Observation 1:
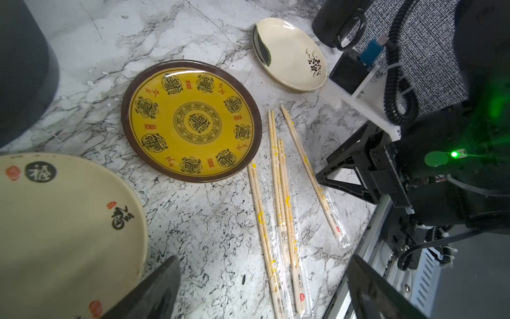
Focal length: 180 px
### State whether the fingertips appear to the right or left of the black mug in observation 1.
left

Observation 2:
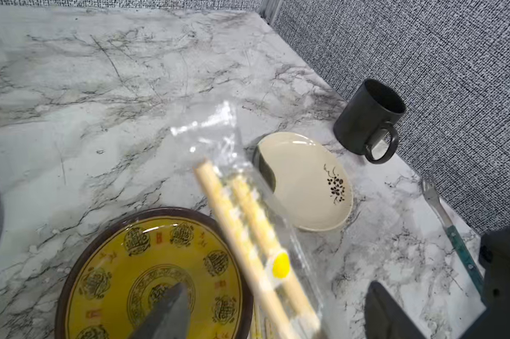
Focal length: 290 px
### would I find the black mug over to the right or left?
right

